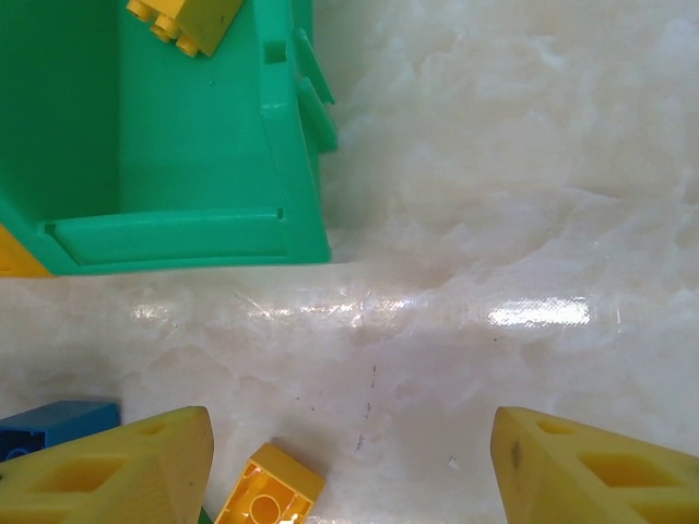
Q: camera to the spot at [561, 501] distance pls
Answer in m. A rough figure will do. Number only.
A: 0.07
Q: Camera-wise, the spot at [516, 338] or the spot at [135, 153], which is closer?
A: spot at [516, 338]
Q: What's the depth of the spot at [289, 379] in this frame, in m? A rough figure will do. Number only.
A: 0.19
